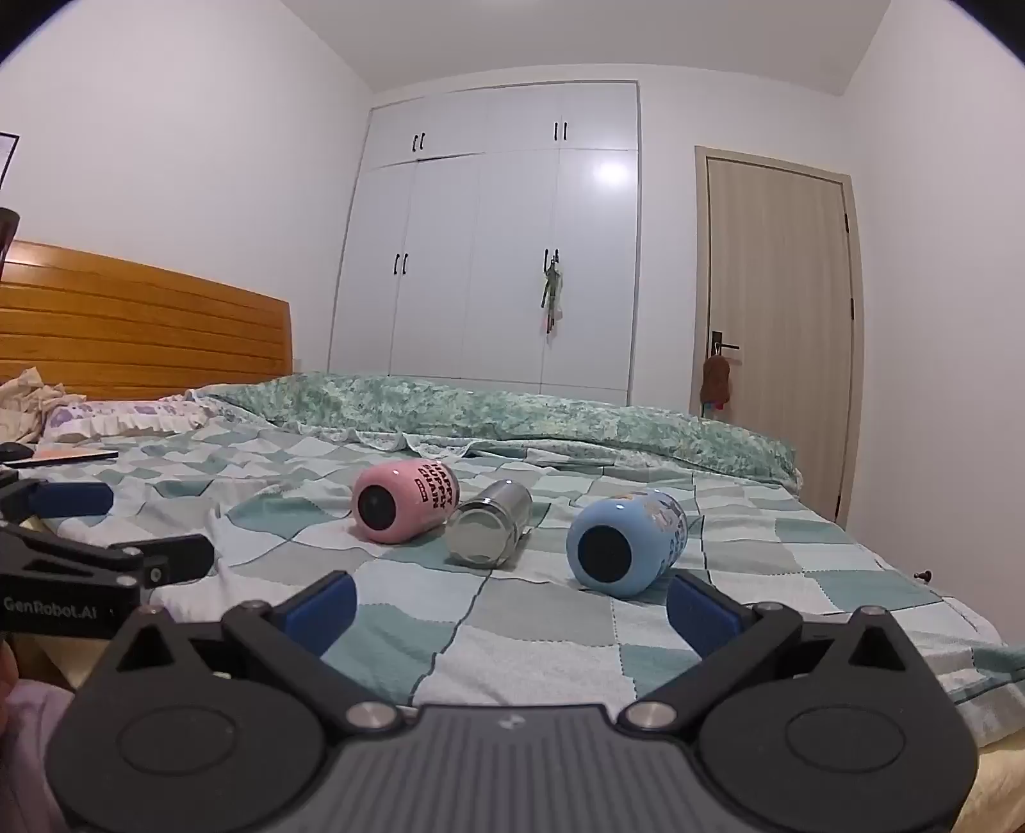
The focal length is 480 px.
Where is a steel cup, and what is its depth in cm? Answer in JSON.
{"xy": [491, 532], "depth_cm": 41.1}
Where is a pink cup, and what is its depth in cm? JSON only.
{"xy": [404, 503], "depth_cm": 45.1}
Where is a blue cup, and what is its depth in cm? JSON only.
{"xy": [625, 545], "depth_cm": 35.2}
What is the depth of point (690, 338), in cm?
214.8
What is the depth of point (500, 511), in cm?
41.1
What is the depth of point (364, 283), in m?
2.556
